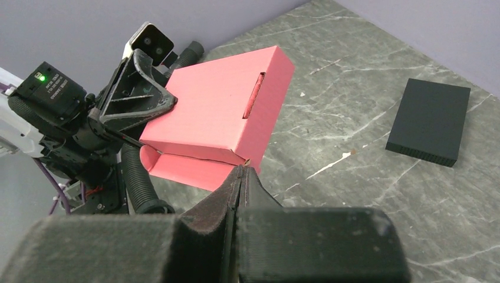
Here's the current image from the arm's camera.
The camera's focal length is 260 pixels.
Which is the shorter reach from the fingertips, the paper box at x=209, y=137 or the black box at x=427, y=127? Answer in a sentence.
It's the paper box that's closer.
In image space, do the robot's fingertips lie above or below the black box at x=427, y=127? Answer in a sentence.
In the photo, the robot's fingertips are below the black box at x=427, y=127.
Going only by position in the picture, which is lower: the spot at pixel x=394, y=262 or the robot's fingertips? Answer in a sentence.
The spot at pixel x=394, y=262 is lower in the picture.
